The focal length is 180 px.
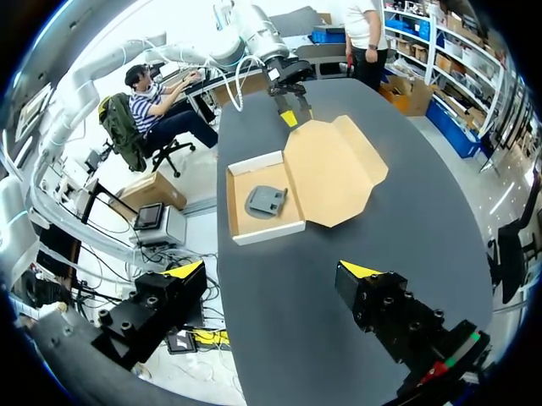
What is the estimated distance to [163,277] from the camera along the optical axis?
69 millimetres

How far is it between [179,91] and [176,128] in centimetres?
33.8

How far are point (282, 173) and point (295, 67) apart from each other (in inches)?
10.57

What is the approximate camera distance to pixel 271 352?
0.792 feet

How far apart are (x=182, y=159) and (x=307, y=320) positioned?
202.4 cm

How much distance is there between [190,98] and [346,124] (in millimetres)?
1377

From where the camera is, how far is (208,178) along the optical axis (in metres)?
1.54

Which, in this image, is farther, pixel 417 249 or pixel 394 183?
pixel 394 183

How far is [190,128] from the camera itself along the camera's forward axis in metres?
1.33

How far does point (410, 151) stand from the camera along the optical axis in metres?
0.40

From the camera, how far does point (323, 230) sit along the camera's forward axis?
345mm

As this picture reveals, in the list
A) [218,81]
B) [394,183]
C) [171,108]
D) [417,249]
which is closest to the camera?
[417,249]

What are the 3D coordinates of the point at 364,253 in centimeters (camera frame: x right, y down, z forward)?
(17.7, 9.6, 30.4)

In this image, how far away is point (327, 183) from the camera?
32.6cm

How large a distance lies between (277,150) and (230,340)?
0.48m

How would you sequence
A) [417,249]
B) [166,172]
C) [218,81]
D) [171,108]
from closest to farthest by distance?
[417,249] < [218,81] < [171,108] < [166,172]

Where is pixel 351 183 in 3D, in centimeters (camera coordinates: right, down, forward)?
(14.0, -3.7, 29.9)

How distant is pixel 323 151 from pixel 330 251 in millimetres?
204

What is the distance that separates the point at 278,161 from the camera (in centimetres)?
44.8

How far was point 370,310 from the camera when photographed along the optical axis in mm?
63

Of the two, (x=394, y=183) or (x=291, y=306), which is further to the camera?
(x=394, y=183)

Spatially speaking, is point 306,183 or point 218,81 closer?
point 306,183

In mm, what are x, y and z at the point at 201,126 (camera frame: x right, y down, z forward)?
(-627, -672, 1360)
